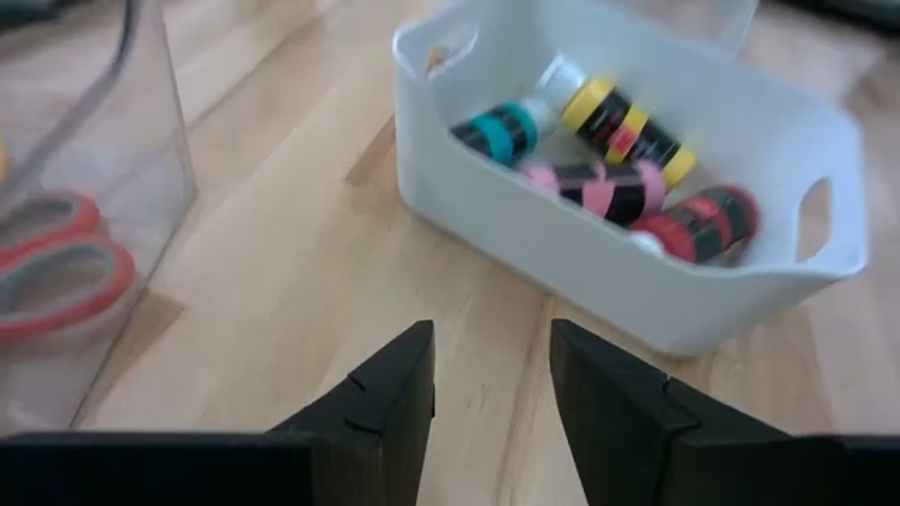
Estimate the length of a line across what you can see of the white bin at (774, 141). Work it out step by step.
True size ≈ 17.7 cm
Edges: (394, 55), (843, 276)
Apparent size = √((843 − 394)² + (276 − 55)²) = 500 px
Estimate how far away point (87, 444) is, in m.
0.035
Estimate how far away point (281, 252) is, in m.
0.211
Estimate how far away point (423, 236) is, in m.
0.231
